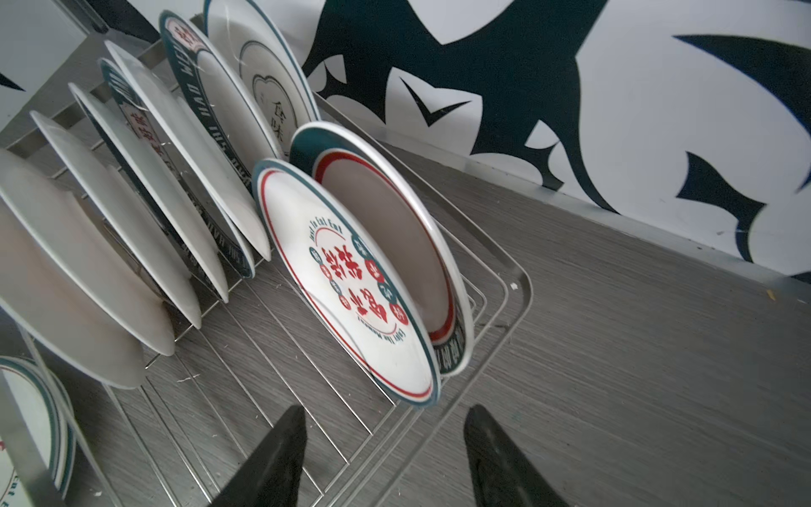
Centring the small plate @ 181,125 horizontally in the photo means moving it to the right.
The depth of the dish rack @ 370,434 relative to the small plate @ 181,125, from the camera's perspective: farther.
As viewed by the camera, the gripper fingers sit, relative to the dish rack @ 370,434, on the right.
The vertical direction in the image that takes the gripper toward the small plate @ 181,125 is up.
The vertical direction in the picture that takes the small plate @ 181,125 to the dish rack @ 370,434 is down.
